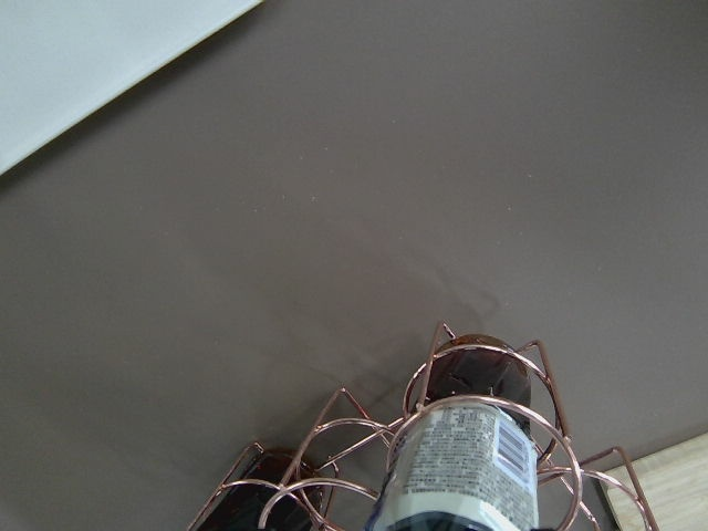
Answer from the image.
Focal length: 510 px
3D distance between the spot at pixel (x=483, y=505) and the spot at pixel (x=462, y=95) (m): 0.22
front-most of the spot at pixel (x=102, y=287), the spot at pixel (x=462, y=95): spot at pixel (x=462, y=95)
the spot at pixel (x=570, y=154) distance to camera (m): 0.31
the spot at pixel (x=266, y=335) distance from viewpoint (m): 0.36
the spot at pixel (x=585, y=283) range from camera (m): 0.34
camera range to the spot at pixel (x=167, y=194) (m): 0.32
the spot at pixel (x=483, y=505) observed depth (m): 0.17
